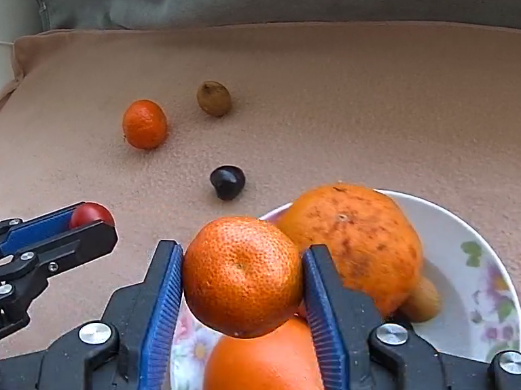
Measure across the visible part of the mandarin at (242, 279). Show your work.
Real span: about 3.5 cm
Endpoints: (242, 216), (242, 338)
Span in pixels = 338 - 216 = 122 px
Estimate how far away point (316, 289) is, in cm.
9.9
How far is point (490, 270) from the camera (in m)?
0.176
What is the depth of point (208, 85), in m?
0.340
